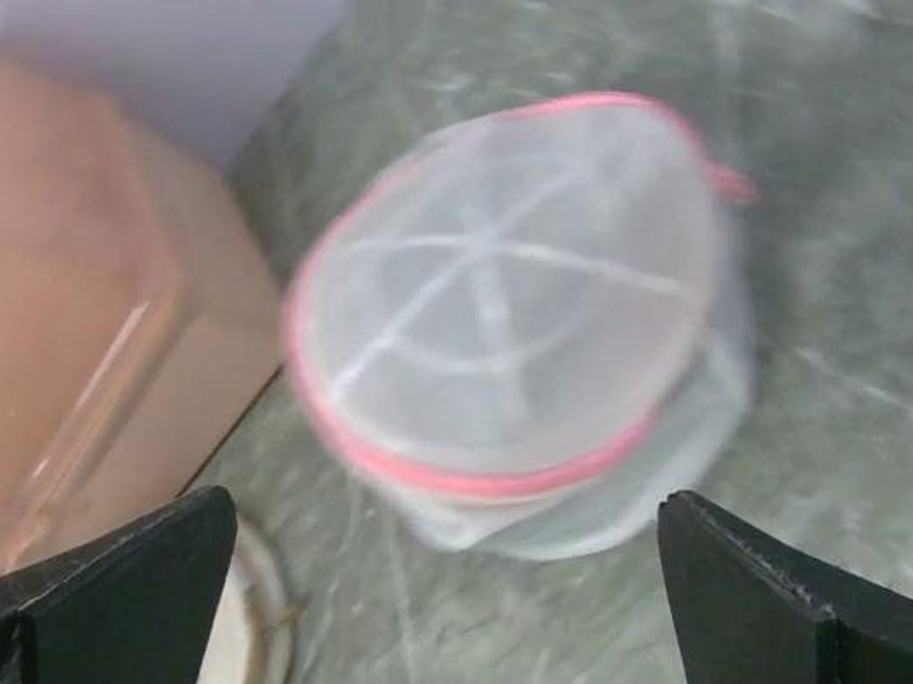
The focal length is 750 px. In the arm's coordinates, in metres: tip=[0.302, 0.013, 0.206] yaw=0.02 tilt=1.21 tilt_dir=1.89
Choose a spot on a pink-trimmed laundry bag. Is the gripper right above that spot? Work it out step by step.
Pink-trimmed laundry bag: at (518, 310)
Going straight down, the gripper lands at: (773, 550)
Offset right in the image ≈ -0.034 m
Offset up in the image ≈ 0.072 m
Image right, in the arm's axes = (cos(yaw), sin(yaw)) = (cos(0.02), sin(0.02)) = (1.000, 0.020)
Image up, in the arm's axes = (-sin(yaw), cos(yaw)) = (-0.020, 1.000)
Move = offset right × image right + offset up × image up = -0.034 × (1.000, 0.020) + 0.072 × (-0.020, 1.000) = (-0.035, 0.071) m
Target = tip + move = (0.302, 0.013) + (-0.035, 0.071) = (0.267, 0.084) m
Length of the move = √((-0.035)² + 0.071²) = 0.079 m
Lined up (within 0.02 m)? 0.079 ≥ 0.02, so no
